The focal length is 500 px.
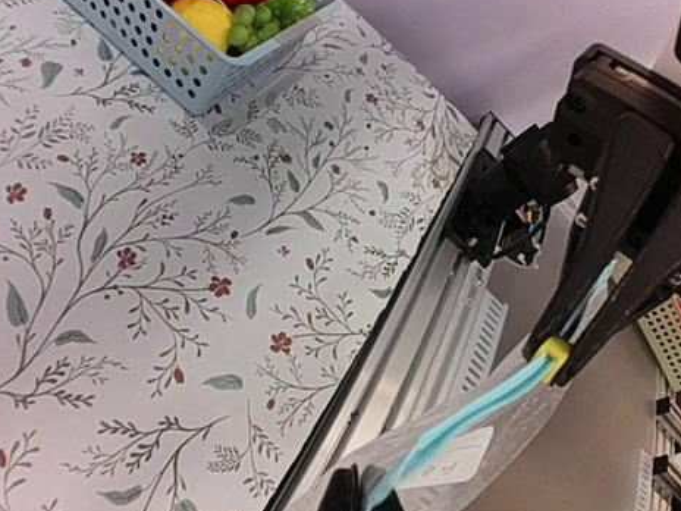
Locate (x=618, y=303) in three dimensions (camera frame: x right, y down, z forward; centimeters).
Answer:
(7.7, 1.4, 12.3)

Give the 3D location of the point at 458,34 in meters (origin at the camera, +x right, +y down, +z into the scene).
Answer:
(0.175, -0.328, 0.680)

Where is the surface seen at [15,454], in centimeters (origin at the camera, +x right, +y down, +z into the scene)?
(-19.3, 12.0, 23.9)

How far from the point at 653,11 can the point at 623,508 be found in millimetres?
665

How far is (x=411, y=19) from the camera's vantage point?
0.696 meters

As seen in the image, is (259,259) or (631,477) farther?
(631,477)

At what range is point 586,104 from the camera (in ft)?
0.485

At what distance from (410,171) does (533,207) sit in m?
0.204

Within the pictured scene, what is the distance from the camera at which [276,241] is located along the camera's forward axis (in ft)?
1.365

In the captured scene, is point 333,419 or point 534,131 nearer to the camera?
point 333,419

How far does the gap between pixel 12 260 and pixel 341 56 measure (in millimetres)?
454

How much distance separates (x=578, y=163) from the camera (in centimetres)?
17.3

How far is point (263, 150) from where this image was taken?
0.452 meters

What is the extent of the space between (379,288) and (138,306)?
21.9 centimetres

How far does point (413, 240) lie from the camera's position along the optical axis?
0.514 meters

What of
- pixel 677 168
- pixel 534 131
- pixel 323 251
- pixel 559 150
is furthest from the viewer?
pixel 534 131

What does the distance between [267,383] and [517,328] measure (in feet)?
1.051

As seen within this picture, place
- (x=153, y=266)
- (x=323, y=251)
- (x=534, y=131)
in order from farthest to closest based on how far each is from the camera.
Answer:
1. (x=534, y=131)
2. (x=323, y=251)
3. (x=153, y=266)

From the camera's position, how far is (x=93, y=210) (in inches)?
13.18

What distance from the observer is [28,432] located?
25.0cm

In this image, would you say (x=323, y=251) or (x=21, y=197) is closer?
(x=21, y=197)

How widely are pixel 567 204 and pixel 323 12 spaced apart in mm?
508

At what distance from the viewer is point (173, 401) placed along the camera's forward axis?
0.311 m
